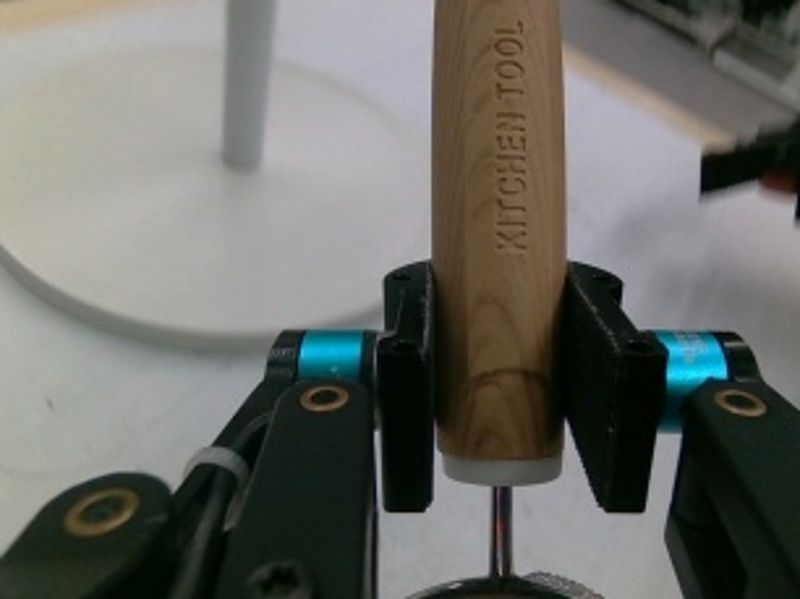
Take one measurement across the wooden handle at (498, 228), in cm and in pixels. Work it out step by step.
True size ≈ 1.9 cm
Endpoints: (435, 228), (563, 228)
Apparent size = 563 - 435 = 128 px
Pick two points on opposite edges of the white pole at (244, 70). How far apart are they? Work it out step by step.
True size ≈ 1.8 cm
Endpoints: (225, 70), (269, 72)
Apparent size = sqrt((269 - 225)^2 + (72 - 70)^2) = 44 px
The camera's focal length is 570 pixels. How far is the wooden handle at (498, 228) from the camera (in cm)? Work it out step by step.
Depth = focal length * true size / apparent size = 570 * 1.9 / 128 = 8.5 cm
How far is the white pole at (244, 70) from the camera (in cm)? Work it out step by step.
Depth = focal length * true size / apparent size = 570 * 1.8 / 44 = 23.3 cm
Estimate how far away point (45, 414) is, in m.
0.182
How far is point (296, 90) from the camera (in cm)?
32.6
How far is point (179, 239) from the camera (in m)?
0.230
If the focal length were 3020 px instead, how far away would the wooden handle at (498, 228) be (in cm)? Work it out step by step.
Depth = focal length * true size / apparent size = 3020 * 1.9 / 128 = 44.8 cm
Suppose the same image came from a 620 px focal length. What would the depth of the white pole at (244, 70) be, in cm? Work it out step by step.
Depth = focal length * true size / apparent size = 620 * 1.8 / 44 = 25.4 cm
